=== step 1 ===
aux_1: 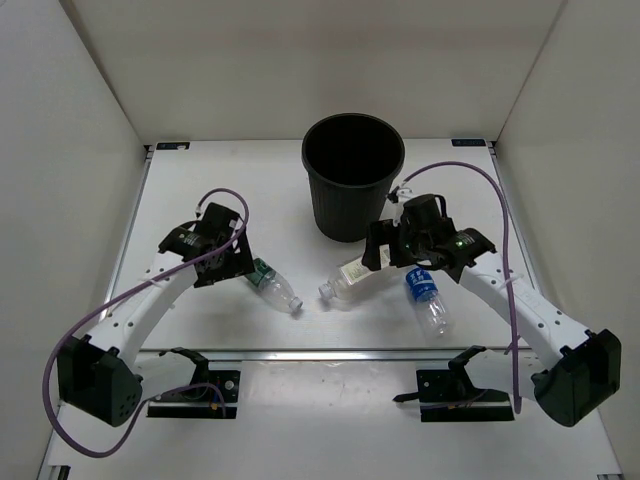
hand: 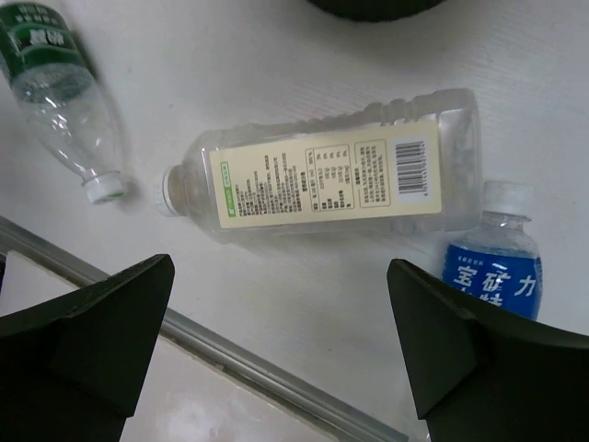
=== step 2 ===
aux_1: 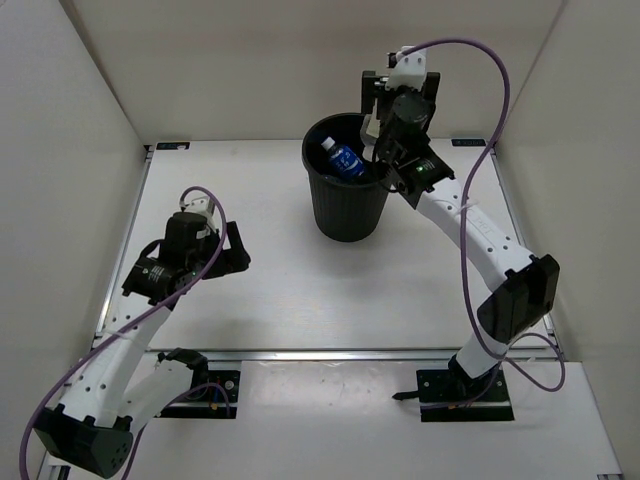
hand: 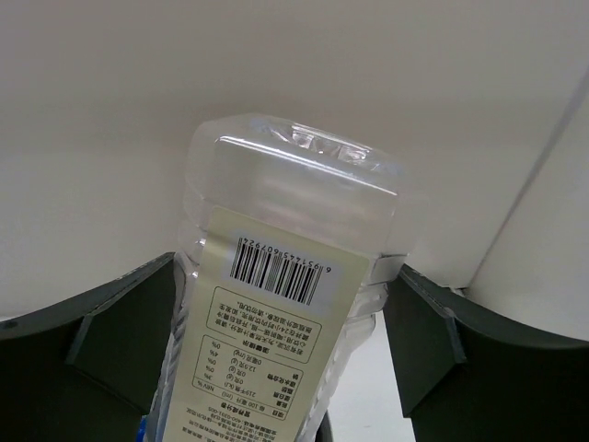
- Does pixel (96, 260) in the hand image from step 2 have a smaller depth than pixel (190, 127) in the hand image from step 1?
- No.
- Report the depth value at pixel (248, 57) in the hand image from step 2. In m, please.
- 0.418m.
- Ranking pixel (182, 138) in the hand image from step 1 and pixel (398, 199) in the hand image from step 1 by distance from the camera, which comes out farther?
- Pixel (182, 138) in the hand image from step 1.
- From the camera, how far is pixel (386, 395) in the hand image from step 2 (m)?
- 0.551m.
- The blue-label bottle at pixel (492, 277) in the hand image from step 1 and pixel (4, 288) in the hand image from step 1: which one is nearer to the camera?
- The blue-label bottle at pixel (492, 277) in the hand image from step 1.
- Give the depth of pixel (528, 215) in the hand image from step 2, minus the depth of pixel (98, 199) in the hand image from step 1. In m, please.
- 0.251m.
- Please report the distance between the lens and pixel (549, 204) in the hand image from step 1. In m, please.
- 0.256m.
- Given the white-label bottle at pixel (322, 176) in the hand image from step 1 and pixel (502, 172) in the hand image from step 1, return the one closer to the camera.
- The white-label bottle at pixel (322, 176) in the hand image from step 1.
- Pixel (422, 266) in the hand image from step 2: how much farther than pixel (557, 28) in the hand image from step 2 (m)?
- 0.242m.
